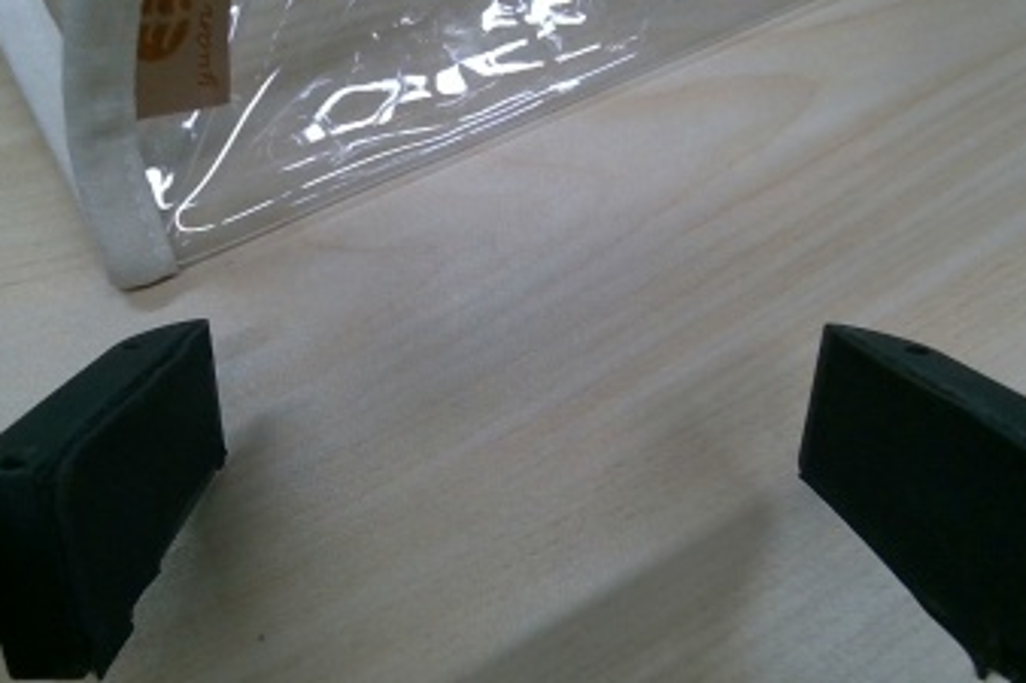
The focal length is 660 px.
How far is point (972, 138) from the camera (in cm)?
14.3
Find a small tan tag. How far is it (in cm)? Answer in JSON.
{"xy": [180, 56], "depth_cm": 10.2}
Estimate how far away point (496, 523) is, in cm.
10.3
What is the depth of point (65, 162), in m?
0.127
